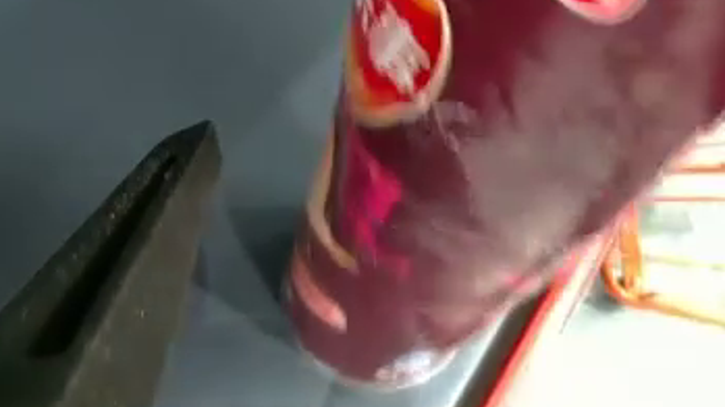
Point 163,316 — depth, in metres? approx. 0.102 m
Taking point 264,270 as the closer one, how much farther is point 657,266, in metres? approx. 0.962 m
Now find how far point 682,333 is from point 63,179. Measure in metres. approx. 1.112 m
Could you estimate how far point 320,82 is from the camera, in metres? approx. 0.256 m
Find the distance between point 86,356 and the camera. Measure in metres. approx. 0.079 m
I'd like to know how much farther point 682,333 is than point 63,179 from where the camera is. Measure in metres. approx. 0.891 m
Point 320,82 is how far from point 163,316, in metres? approx. 0.166 m
